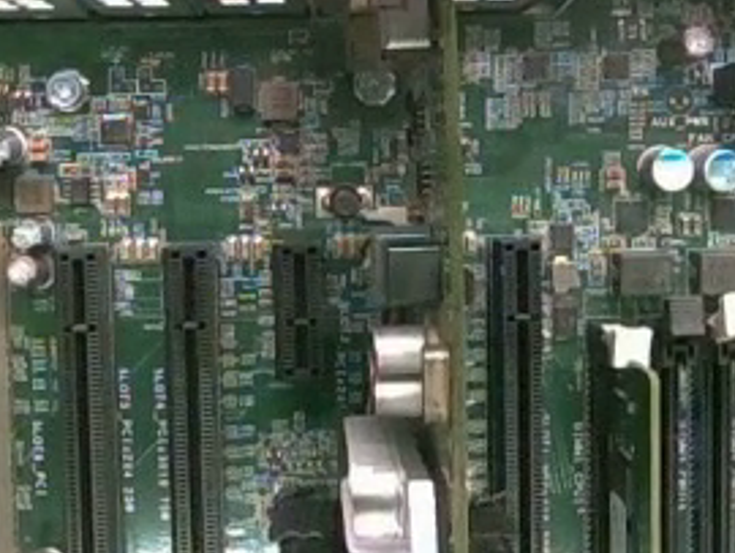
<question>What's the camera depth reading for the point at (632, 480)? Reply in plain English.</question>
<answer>About 19.6 cm from the camera.</answer>
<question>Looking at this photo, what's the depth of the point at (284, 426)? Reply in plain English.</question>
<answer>Depth: 21.0 cm.</answer>
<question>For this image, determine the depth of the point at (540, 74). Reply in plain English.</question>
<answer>Looks like 20.6 cm.</answer>
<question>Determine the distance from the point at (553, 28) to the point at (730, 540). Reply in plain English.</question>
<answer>About 10.6 cm apart.</answer>
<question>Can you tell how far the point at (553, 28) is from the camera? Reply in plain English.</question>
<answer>20.5 cm.</answer>
